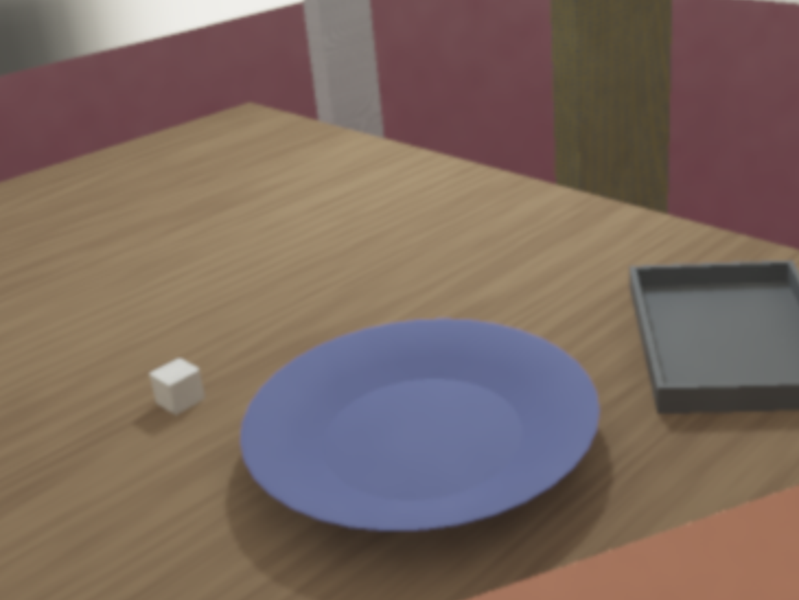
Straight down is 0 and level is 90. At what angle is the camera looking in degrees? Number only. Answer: 62
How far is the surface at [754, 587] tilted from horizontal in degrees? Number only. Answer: 13
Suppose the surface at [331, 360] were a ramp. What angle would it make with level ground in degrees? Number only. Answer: 26
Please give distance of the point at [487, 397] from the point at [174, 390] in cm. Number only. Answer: 19
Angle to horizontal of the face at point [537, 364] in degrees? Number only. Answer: 26
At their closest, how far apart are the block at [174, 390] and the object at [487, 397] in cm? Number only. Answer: 5
